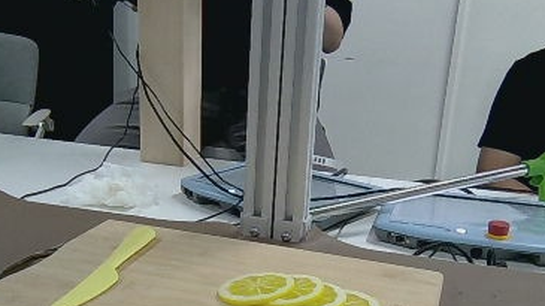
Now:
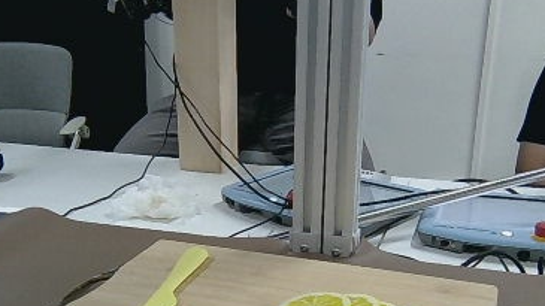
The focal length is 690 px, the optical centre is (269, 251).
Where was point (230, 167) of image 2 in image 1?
[191, 160]
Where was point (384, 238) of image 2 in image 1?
[341, 232]
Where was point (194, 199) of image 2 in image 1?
[153, 189]
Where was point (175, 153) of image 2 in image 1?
[136, 144]
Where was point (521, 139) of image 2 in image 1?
[482, 145]
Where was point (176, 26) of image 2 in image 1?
[141, 16]
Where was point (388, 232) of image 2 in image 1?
[346, 227]
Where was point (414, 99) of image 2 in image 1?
[381, 104]
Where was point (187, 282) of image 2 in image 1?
[131, 260]
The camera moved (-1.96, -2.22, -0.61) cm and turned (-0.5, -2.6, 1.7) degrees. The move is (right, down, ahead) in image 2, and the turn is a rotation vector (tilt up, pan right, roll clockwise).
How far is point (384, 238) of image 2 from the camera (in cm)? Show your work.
Match in image 1: (341, 232)
Lens distortion: small
With the camera's turn undone = (341, 232) rotated by (0.5, 2.6, -1.7) degrees = (372, 223)
Shift in y = 223 - 238 = -15 px
Pixels from centre = 223 - 251 = -28 px
Depth = (focal length * move down - pixels from centre * move ahead) / shift = (690 * (-2.22) - (-28) * (-0.61)) / (-15) = (-1531.8 - 17.08) / (-15) = -1548.88 / (-15) = 103.3 cm
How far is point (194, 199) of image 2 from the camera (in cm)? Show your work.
Match in image 1: (153, 189)
Lens distortion: small
With the camera's turn undone = (153, 189) rotated by (0.5, 2.6, -1.7) degrees = (183, 186)
Shift in y = 186 - 199 = -13 px
Pixels from centre = 186 - 251 = -65 px
Depth = (focal length * move down - pixels from centre * move ahead) / shift = (690 * (-2.22) - (-65) * (-0.61)) / (-13) = (-1531.8 - 39.65) / (-13) = -1571.45 / (-13) = 120.9 cm
